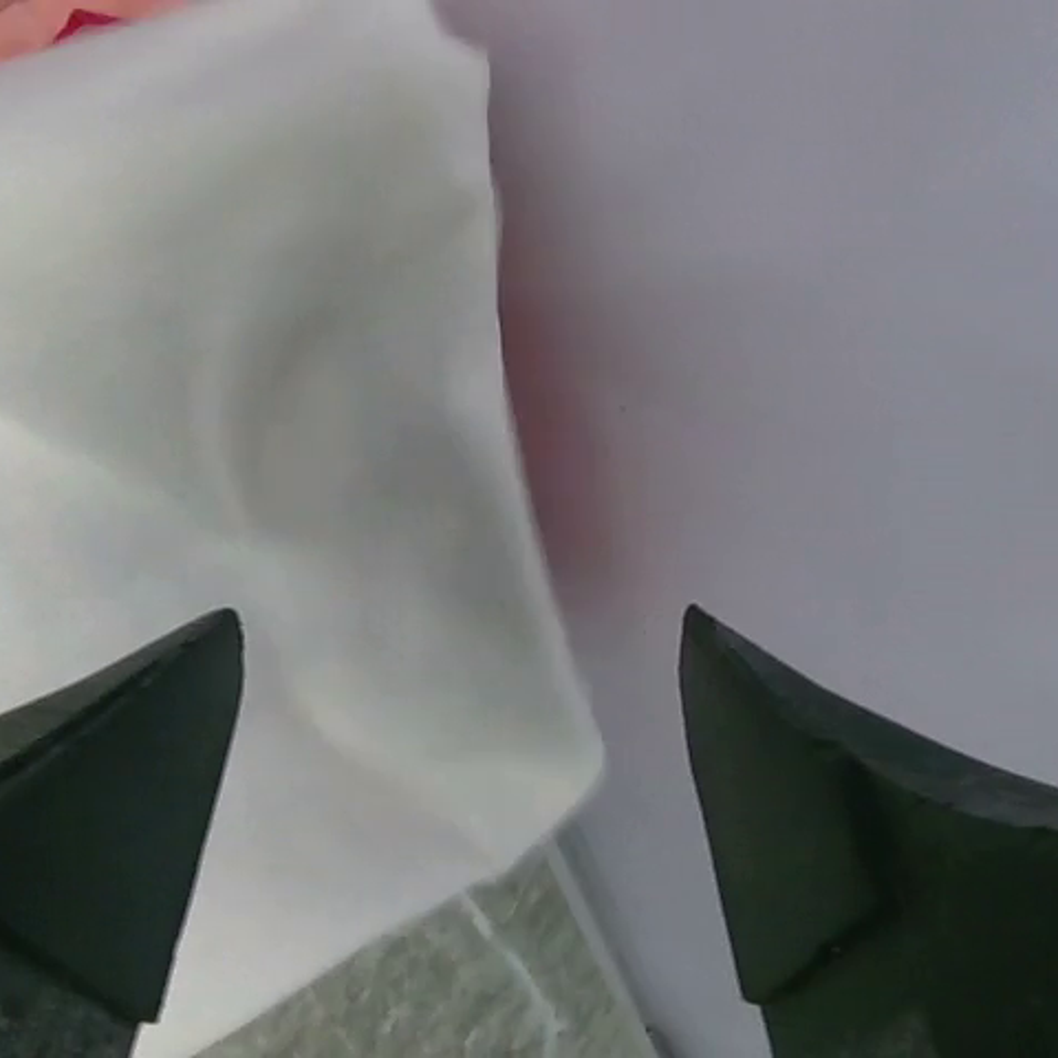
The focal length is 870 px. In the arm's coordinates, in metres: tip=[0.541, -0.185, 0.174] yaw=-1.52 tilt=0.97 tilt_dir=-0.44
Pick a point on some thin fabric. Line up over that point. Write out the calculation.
Thin fabric: at (133, 325)
Going straight down, the gripper lands at: (278, 581)
Error right in the image ≈ -0.035 m
Error up in the image ≈ 0.060 m
Image right, in the arm's axes = (cos(yaw), sin(yaw)) = (cos(-1.52), sin(-1.52)) = (0.051, -0.999)
Image up, in the arm's axes = (-sin(yaw), cos(yaw)) = (0.999, 0.051)
Move = error right · image right + error up · image up = -0.035 · (0.051, -0.999) + 0.060 · (0.999, 0.051) = (0.058, 0.038) m
Target = tip + move = (0.541, -0.185) + (0.058, 0.038) = (0.599, -0.147) m
Distance to move = √(0.058² + 0.038²) = 0.069 m
Lined up to begin with (within 0.02 m)? 0.069 ≥ 0.02, so no
